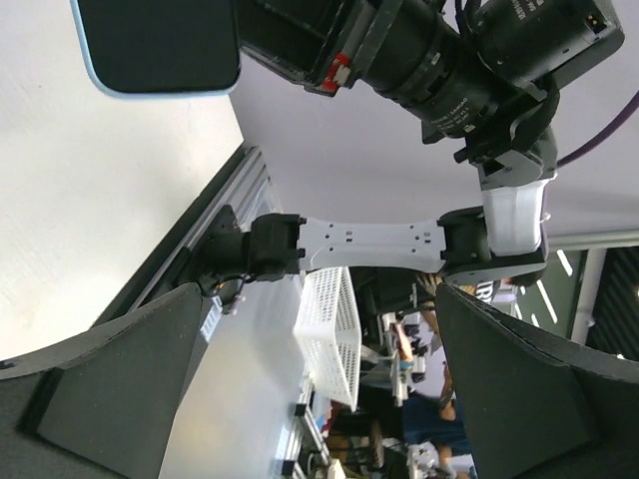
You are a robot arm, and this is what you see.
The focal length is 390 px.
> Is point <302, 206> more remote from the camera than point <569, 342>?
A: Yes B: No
A
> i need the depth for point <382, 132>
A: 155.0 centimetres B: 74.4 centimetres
B
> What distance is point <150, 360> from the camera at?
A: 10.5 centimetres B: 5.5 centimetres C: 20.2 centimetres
A
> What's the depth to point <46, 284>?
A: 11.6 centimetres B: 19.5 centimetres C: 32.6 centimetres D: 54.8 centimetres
C
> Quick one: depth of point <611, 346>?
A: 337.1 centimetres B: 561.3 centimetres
A
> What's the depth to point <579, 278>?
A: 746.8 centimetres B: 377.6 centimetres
B
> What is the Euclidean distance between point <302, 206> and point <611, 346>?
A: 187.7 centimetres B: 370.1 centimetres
B
